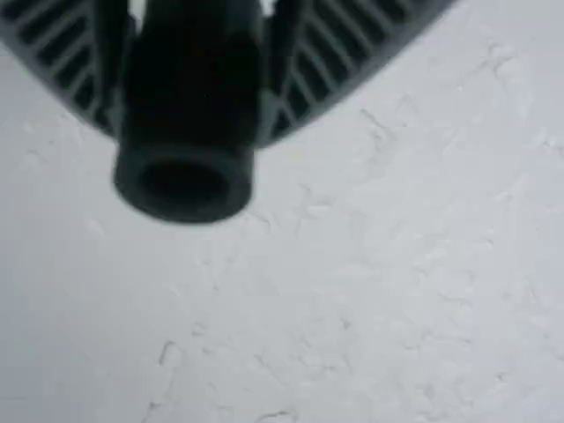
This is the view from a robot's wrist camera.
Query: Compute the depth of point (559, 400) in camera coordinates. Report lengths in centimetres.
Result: Roughly 18.2 cm from the viewpoint.
